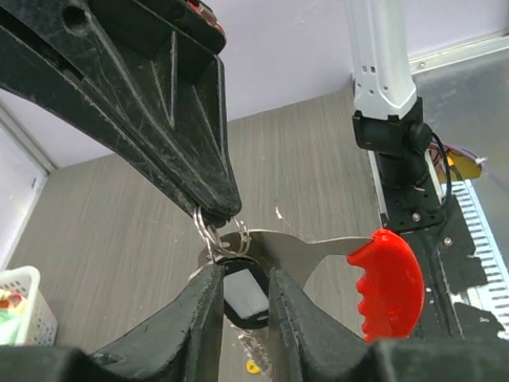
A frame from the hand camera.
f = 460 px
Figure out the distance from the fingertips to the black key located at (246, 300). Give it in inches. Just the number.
1.0
